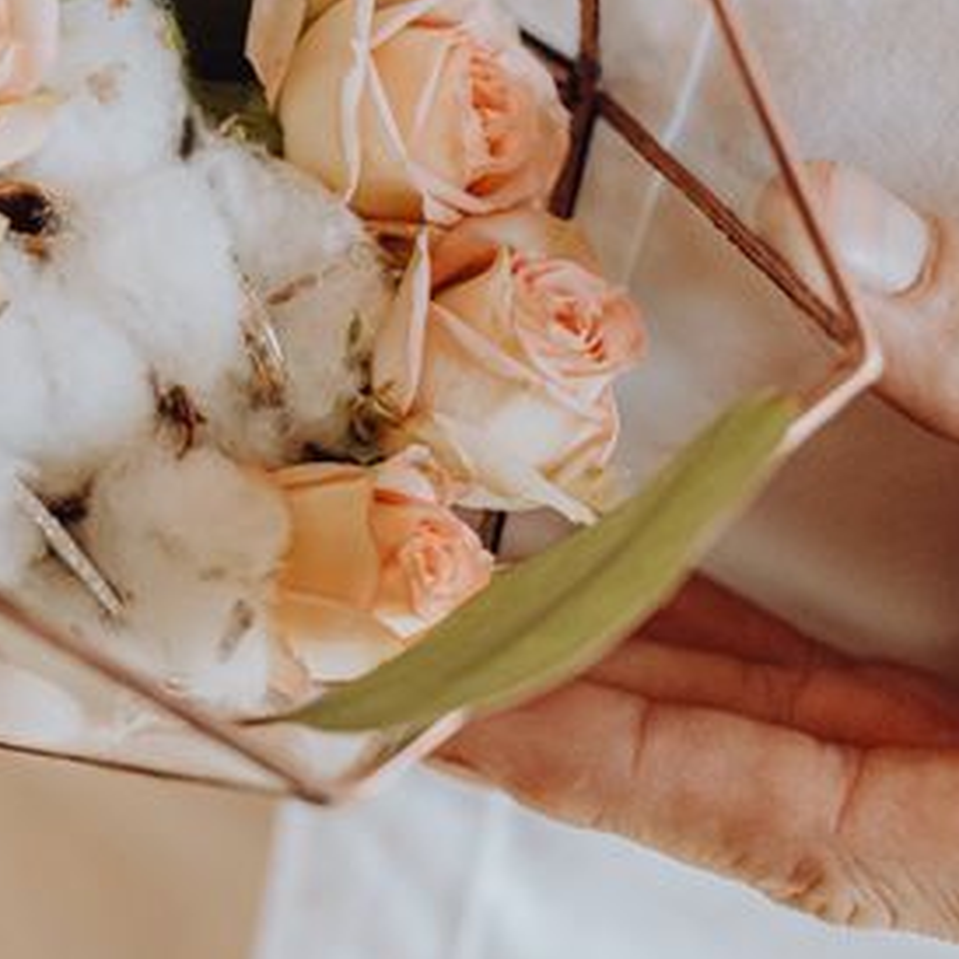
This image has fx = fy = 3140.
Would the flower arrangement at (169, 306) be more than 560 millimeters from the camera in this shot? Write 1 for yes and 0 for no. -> 0
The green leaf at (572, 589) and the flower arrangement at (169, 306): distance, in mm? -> 64 millimeters.
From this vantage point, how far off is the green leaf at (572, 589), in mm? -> 338 millimeters.
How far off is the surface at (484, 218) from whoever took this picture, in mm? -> 392 millimeters.
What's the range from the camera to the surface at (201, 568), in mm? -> 366 millimeters.
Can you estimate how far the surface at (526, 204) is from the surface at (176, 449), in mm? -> 58 millimeters.
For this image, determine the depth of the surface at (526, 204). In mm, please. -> 397 millimeters.
